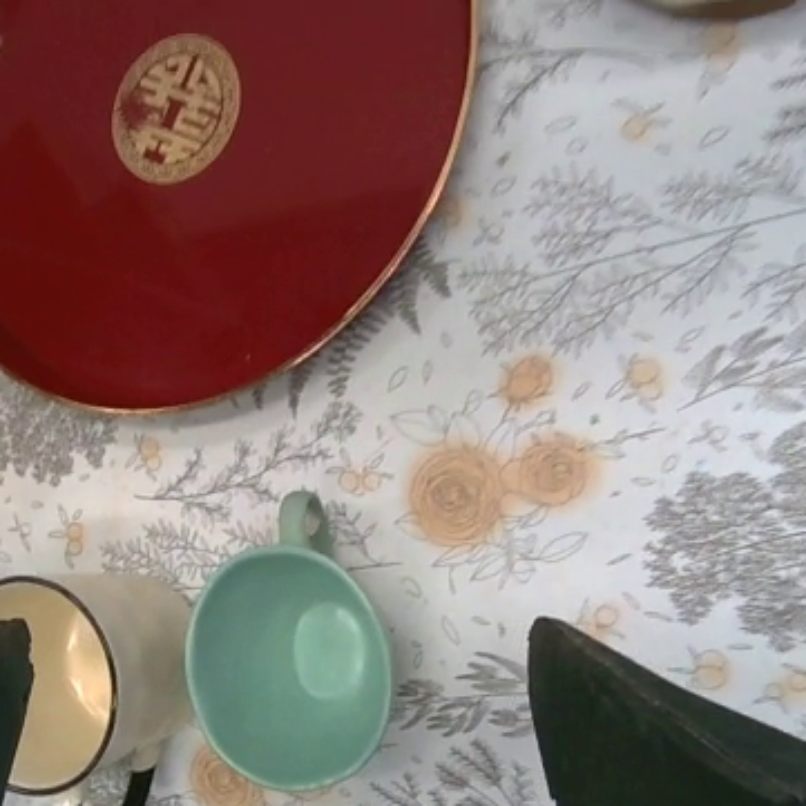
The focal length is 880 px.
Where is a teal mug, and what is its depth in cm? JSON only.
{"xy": [286, 646], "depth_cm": 40.2}
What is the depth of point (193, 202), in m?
0.42
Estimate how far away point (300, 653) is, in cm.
40.3
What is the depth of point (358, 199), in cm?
38.5
